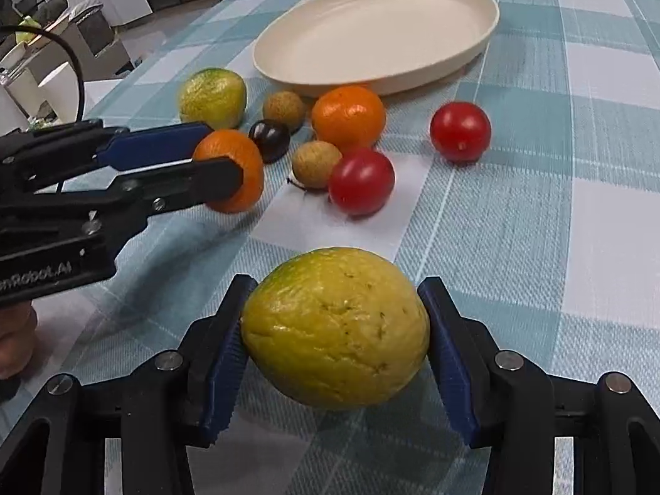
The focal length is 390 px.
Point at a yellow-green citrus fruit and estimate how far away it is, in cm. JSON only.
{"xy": [335, 327], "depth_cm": 8.3}
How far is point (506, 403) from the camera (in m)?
0.064
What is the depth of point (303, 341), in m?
0.082
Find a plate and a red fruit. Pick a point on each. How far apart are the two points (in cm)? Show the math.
Plate: at (394, 35), depth ≈ 29.6 cm
Red fruit: at (460, 128), depth ≈ 17.2 cm
Difference in the image plane ≈ 10.0 cm
Depth difference = 29.6 - 17.2 = 12.4 cm
Total distance = √(difference in the image plane² + depth difference²) = √(10.0² + 12.4²) = 15.9 cm
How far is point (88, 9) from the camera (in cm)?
134.3
